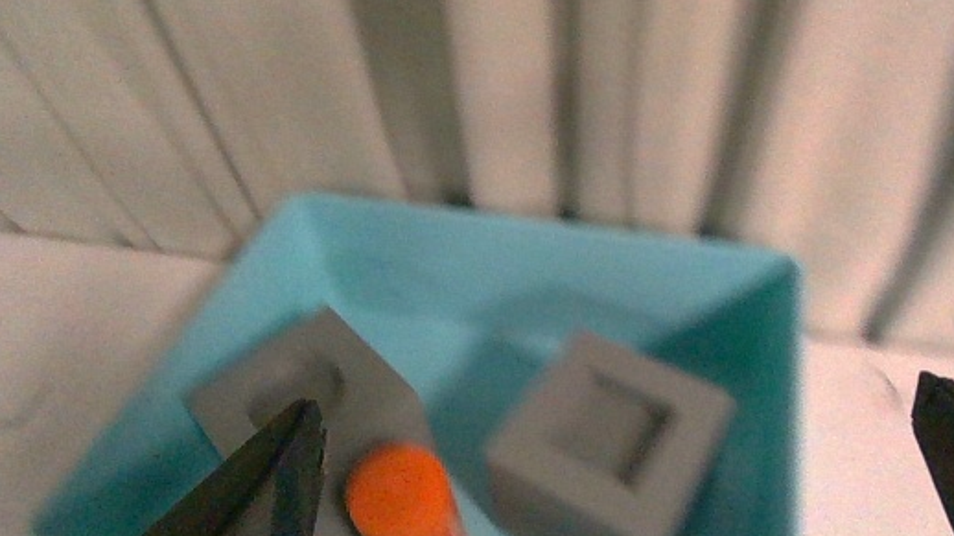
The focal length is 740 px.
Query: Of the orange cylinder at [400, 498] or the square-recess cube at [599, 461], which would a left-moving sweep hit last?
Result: the orange cylinder
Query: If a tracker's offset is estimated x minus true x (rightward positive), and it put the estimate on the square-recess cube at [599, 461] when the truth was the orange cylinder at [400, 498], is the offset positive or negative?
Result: positive
